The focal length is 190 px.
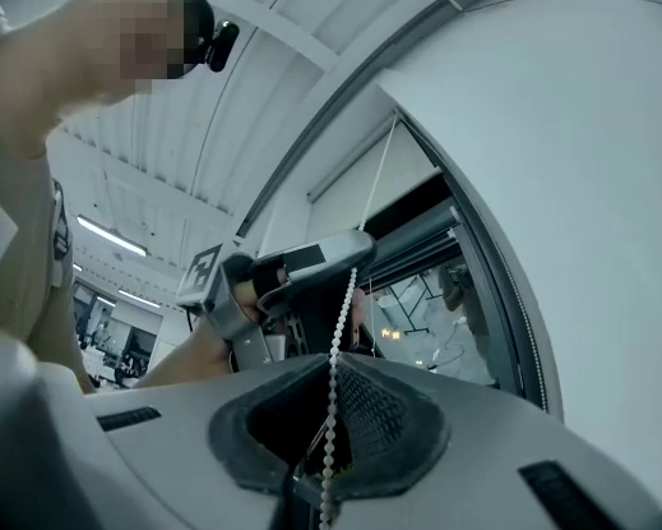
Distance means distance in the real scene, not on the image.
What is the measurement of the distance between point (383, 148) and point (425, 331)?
3.191m

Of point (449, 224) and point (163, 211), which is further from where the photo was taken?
point (163, 211)

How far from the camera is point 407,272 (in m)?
0.611

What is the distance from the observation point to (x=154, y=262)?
2.638m

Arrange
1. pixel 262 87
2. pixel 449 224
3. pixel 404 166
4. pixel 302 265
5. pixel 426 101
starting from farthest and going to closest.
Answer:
pixel 262 87
pixel 404 166
pixel 449 224
pixel 426 101
pixel 302 265

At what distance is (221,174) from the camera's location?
148.4cm

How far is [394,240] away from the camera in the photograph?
61.5 cm

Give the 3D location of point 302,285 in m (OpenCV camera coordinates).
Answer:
(-0.024, 0.017, 0.161)

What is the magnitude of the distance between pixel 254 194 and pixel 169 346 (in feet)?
20.120

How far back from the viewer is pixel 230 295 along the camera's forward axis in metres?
0.148

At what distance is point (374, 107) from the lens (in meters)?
0.801

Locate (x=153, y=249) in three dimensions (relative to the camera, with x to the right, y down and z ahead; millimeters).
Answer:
(-2865, -231, 2463)

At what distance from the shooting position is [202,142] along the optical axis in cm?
121.6

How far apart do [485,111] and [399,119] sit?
769 mm

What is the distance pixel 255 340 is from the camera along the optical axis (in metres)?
0.149

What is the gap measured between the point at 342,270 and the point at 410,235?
1.563ft

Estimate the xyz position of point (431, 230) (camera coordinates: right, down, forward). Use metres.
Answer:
(0.291, -0.098, 0.514)

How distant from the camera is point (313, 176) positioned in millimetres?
1178

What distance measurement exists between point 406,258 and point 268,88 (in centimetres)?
132.8

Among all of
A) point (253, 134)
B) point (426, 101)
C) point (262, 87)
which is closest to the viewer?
point (426, 101)

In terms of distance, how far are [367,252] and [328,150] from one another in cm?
108.2

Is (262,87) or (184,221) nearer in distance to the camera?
(262,87)
